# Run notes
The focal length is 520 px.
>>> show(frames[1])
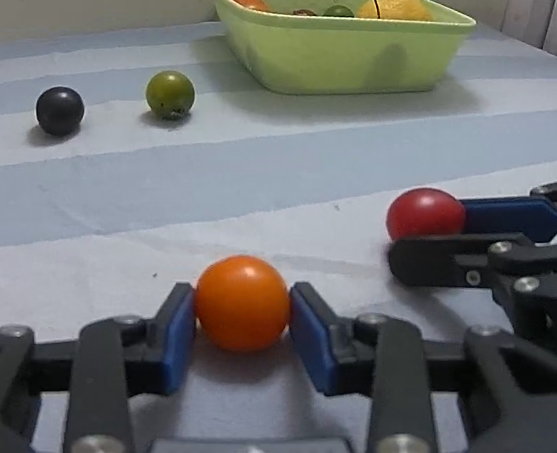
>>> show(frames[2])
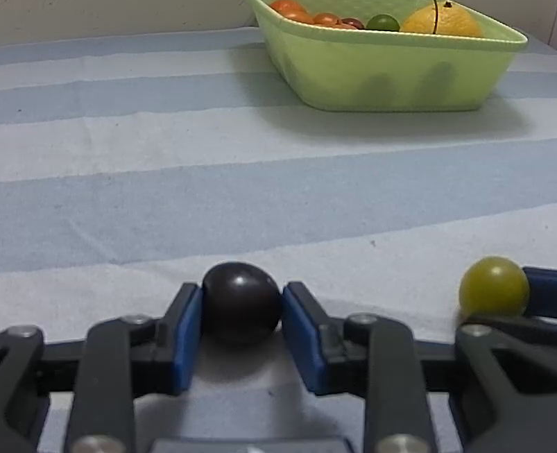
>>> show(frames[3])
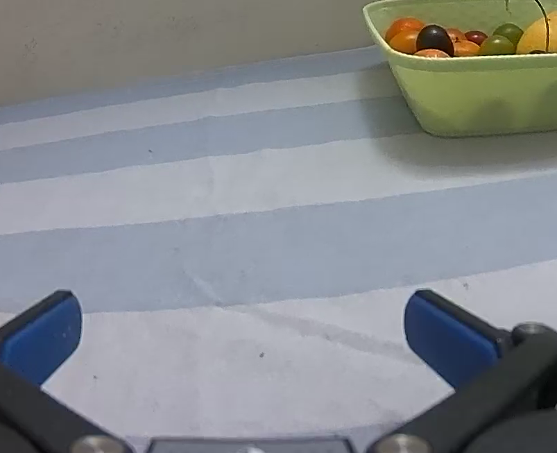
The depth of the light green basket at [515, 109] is 10.4 inches.
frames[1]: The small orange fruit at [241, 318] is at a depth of 5.5 inches.
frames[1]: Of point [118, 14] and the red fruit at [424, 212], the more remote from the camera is point [118, 14].
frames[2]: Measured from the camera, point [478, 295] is 6.4 inches away.
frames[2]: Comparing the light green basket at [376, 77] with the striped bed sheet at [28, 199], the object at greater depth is the light green basket.
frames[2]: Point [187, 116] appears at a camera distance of 10.9 inches.
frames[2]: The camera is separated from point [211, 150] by 9.8 inches.
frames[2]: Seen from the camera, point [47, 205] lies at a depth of 8.0 inches.
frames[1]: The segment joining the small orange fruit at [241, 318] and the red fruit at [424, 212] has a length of 3.3 inches.
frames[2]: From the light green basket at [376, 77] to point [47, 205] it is 7.4 inches.
